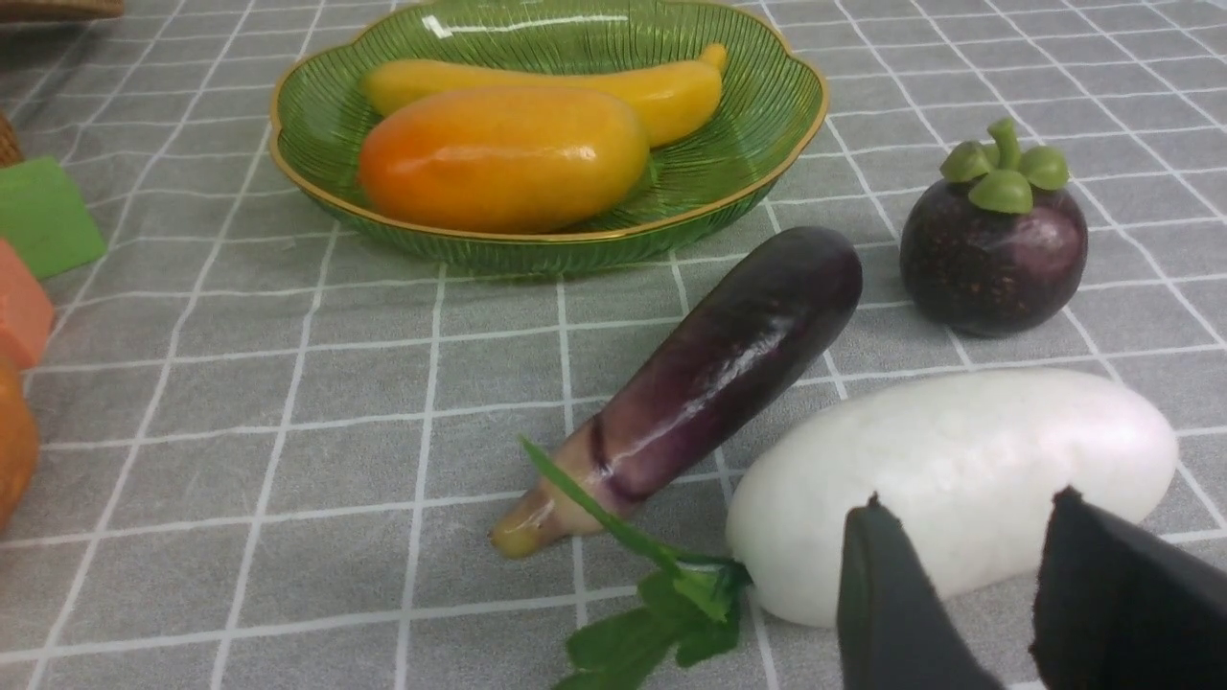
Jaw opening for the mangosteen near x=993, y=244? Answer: 2.4 in.
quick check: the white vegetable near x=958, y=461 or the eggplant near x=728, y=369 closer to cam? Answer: The white vegetable.
